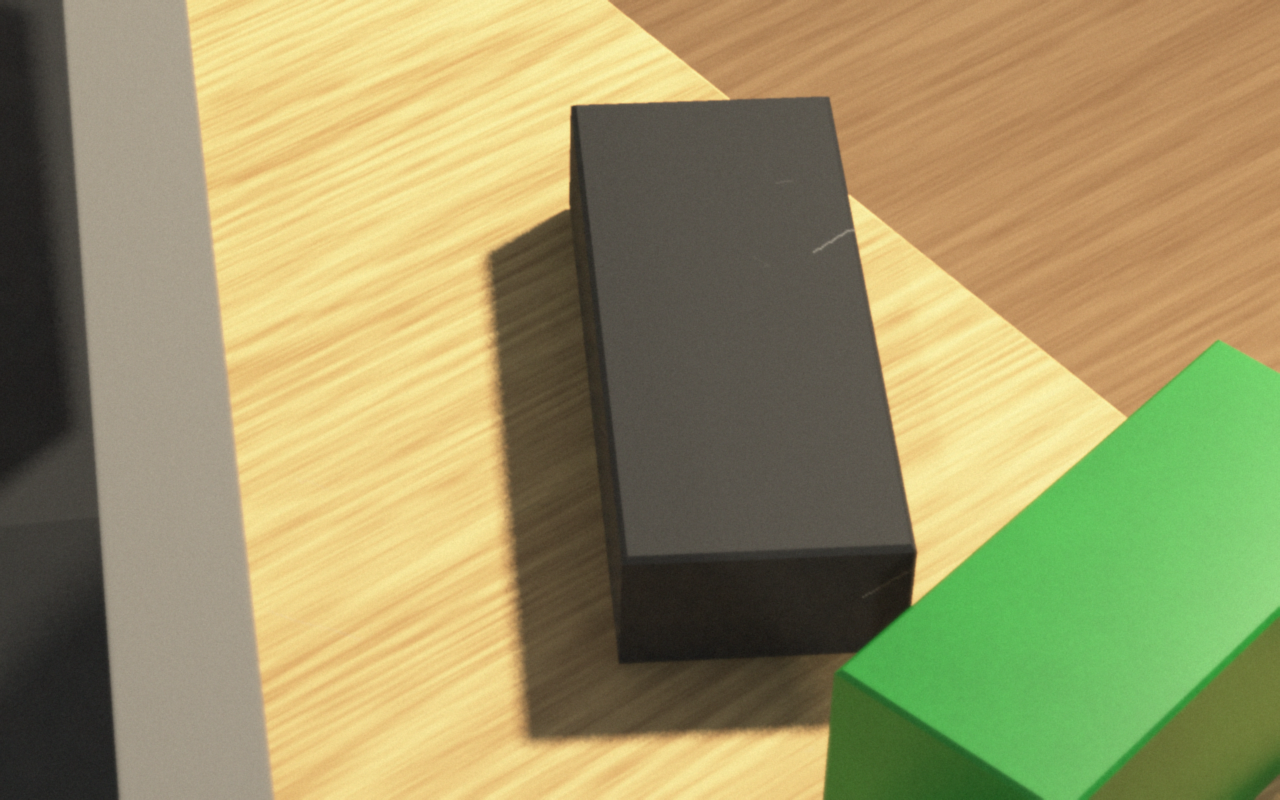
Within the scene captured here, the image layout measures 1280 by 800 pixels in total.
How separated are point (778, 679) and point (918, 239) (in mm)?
1365

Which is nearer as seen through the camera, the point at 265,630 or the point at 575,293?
the point at 265,630

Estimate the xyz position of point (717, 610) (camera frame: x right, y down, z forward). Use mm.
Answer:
(10, 27, 479)

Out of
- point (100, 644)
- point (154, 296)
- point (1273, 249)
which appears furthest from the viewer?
point (1273, 249)

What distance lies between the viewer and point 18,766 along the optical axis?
1.531ft

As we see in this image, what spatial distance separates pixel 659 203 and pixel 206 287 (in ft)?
0.562

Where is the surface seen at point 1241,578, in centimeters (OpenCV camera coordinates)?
(7.3, 2.2, 44.7)

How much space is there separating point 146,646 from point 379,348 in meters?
0.207

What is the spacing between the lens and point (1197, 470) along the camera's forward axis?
460 millimetres

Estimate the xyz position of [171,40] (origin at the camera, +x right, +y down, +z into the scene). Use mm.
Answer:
(-49, -38, 386)

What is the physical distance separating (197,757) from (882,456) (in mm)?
187

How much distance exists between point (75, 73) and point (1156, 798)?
6.15 inches

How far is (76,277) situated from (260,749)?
165mm

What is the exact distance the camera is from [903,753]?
1.423 ft

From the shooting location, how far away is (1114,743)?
427 millimetres

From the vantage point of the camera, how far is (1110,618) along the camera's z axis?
44.1 cm

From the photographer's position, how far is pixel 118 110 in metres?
0.378

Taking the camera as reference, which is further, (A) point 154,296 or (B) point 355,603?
(B) point 355,603

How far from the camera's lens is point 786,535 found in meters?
0.476

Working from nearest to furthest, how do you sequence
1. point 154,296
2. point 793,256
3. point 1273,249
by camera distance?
point 154,296 < point 793,256 < point 1273,249

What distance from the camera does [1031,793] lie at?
1.383 ft

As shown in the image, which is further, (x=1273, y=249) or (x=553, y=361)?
(x=1273, y=249)

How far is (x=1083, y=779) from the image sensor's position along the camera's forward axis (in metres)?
0.423
